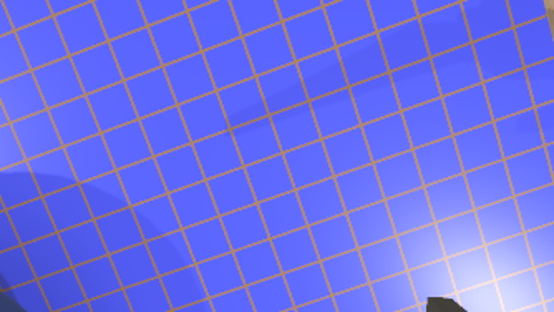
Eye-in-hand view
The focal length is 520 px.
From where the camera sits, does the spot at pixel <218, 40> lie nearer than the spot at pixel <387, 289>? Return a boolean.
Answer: true
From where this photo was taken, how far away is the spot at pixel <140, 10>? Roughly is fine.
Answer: 19 centimeters
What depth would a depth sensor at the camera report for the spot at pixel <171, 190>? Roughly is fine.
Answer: 21 centimeters
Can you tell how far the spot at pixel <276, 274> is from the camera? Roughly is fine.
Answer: 23 centimeters
